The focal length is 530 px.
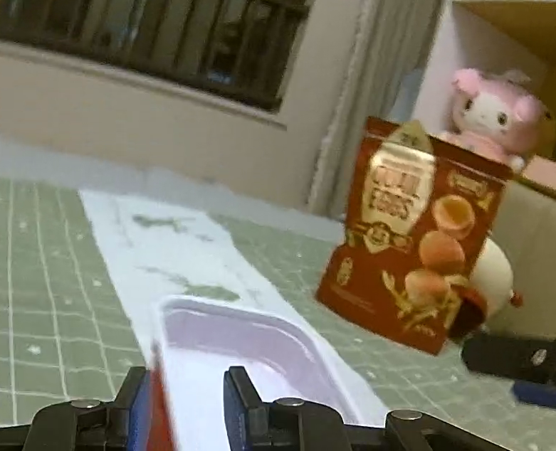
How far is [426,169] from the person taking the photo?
930 millimetres

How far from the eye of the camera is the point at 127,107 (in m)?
2.262

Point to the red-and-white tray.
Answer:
(200, 410)

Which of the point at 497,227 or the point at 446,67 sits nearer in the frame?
the point at 497,227

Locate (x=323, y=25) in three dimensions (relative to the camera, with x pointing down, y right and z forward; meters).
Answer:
(-0.962, 0.245, 2.458)

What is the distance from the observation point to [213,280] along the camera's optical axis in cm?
87.4

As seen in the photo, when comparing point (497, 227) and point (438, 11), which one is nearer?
point (497, 227)

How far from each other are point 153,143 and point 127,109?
0.653 ft

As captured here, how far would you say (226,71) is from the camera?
2.490 meters

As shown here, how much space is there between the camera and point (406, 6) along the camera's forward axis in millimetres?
2409

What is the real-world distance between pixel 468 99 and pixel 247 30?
3.951ft

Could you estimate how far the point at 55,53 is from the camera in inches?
84.12

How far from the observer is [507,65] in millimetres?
1830

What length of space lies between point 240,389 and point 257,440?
0.026 metres

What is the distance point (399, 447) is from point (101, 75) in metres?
2.343

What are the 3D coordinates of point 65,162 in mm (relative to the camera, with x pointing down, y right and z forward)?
(-168, -543, 1294)

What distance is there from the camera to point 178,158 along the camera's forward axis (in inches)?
94.88

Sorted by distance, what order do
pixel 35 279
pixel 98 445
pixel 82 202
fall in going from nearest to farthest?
1. pixel 98 445
2. pixel 35 279
3. pixel 82 202
